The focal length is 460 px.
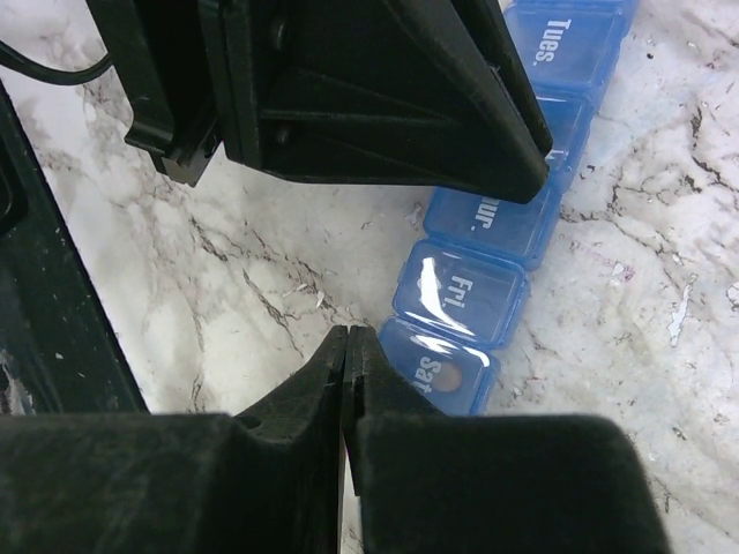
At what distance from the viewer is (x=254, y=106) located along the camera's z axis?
9.9 cm

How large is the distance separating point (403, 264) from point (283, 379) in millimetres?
68

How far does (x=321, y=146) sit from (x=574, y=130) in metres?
0.078

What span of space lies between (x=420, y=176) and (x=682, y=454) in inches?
4.60

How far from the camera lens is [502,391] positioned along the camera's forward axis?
158mm

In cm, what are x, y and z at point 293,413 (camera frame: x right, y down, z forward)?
(-1.3, 2.3, 7.8)

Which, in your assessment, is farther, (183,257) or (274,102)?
(183,257)

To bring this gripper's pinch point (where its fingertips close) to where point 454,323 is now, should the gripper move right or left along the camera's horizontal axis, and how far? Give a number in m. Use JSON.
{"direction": "right", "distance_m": 0.033}

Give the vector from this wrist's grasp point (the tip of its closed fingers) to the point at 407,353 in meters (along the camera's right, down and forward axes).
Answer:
(0.018, 0.006, 0.001)

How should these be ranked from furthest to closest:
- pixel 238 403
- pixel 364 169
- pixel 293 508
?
1. pixel 238 403
2. pixel 364 169
3. pixel 293 508

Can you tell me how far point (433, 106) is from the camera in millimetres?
106

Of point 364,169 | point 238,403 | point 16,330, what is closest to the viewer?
point 364,169

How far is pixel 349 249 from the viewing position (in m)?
0.184

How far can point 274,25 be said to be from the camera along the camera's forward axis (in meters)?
0.089

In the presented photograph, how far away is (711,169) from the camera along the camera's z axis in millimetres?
146

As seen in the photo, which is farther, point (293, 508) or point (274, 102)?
point (274, 102)

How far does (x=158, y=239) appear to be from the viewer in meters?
0.218

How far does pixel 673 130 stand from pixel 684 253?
0.042 m

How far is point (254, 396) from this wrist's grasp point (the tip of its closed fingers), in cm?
6.6

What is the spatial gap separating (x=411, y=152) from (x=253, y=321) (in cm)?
10.8

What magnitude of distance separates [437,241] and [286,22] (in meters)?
0.083

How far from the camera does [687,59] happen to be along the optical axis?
152 millimetres

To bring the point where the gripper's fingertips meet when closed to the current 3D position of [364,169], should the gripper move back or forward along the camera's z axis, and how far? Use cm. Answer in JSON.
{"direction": "back", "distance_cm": 2.4}

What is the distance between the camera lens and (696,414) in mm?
138

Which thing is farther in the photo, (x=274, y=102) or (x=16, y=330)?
(x=16, y=330)

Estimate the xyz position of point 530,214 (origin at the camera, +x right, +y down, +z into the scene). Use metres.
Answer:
(0.049, -0.020, 0.140)

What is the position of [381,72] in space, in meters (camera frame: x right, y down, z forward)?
(0.002, -0.046, 0.101)
